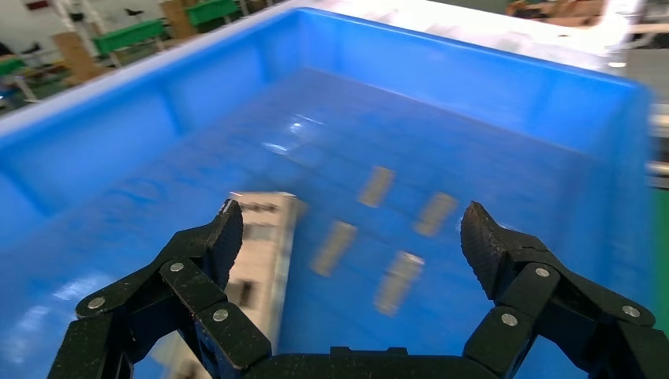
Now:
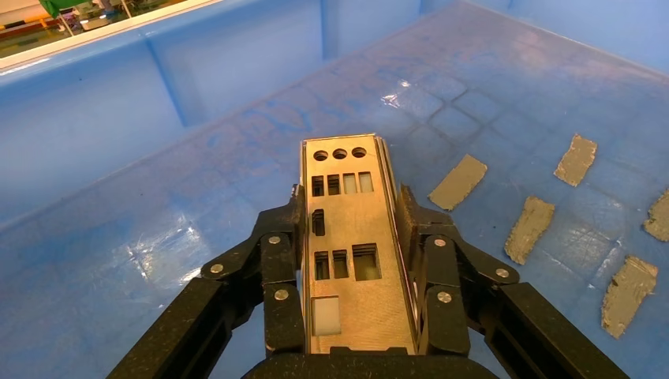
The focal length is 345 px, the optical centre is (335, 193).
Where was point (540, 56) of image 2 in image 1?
[363, 105]
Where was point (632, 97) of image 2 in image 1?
[426, 129]
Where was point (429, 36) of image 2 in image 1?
[275, 100]
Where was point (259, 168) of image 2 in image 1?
[121, 239]
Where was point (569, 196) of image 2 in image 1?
[372, 215]
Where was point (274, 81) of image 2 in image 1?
[135, 160]
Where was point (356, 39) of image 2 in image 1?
[209, 112]
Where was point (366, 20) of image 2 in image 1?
[216, 96]
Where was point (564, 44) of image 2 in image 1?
[383, 92]
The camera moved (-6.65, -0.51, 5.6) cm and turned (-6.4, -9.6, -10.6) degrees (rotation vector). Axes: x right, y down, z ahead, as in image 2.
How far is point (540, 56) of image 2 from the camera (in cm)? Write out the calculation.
In image 1: (363, 105)
Lens distortion: small
With the camera's turn undone = (363, 105) rotated by (6.4, 9.6, 10.6) degrees = (445, 72)
Disparity in x = 445 − 540 = -95 px
Pixels from centre = 445 − 335 = 110 px
Depth = (focal length × move right − pixels from centre × move ahead) / disparity = (345 × (-6.65) − 110 × 5.6) / (-95) = (-2294.25 − 616) / (-95) = -2910.25 / (-95) = 30.6 cm
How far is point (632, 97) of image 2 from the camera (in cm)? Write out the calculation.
In image 1: (426, 129)
Lens distortion: small
With the camera's turn undone = (426, 129) rotated by (6.4, 9.6, 10.6) degrees = (510, 108)
Disparity in x = 510 − 632 = -122 px
Pixels from centre = 510 − 335 = 175 px
Depth = (focal length × move right − pixels from centre × move ahead) / disparity = (345 × (-6.65) − 175 × 5.6) / (-122) = (-2294.25 − 980) / (-122) = -3274.25 / (-122) = 26.8 cm
